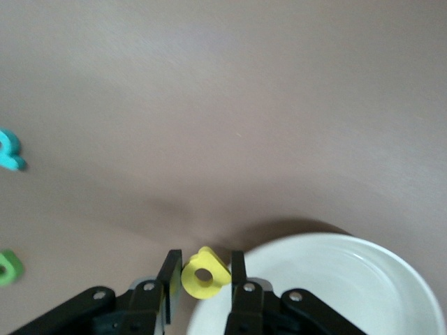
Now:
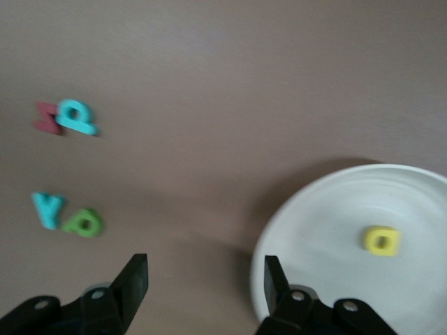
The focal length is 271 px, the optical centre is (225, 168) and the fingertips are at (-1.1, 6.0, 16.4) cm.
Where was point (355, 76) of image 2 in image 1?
[312, 134]
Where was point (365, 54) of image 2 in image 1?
[325, 113]
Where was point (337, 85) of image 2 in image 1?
[294, 141]
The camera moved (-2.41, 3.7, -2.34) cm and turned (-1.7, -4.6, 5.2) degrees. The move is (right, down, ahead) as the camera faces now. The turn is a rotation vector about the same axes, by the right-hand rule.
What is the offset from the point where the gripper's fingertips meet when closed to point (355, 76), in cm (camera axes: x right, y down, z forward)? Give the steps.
In image 1: (312, 134)
Lens distortion: small
Without the rotation = (312, 134) rotated by (1.7, 4.6, -5.2) degrees = (333, 116)
Parallax in y = 116 - 76 = 40 px
Pixels from centre = 116 - 168 = -52 px
Depth = (focal length * move down - pixels from centre * move ahead) / parallax = (271 * 3.7 - (-52) * (-2.34)) / 40 = (1002.7 - 121.68) / 40 = 881.02 / 40 = 22.0 cm
Right of the camera = (x - centre x) * depth / focal length = (355 - 225) * 22.0 / 271 = 10.6 cm
Down from the camera = (y - centre y) * depth / focal length = (76 - 168) * 22.0 / 271 = -7.5 cm
Offset = (right, down, depth) - fingertips = (10.6, -7.5, 22.0) - (-1.1, 6.0, 16.4) = (11.7, -13.5, 5.6) cm
Between the fingers? no
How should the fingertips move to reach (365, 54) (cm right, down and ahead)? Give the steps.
In image 1: (325, 113)
Lens distortion: small
Without the rotation = (325, 113) rotated by (1.7, 4.6, -5.2) degrees = (345, 92)
Parallax in y = 92 - 54 = 38 px
Pixels from centre = 92 - 168 = -76 px
Depth = (focal length * move down - pixels from centre * move ahead) / parallax = (271 * 3.7 - (-76) * (-2.34)) / 38 = (1002.7 - 177.84) / 38 = 824.86 / 38 = 21.7 cm
Right of the camera ≈ 11.4 cm
Down from the camera ≈ -9.2 cm
Offset = (right, down, depth) - fingertips = (11.4, -9.2, 21.7) - (-1.1, 6.0, 16.4) = (12.5, -15.2, 5.3) cm
Between the fingers? no
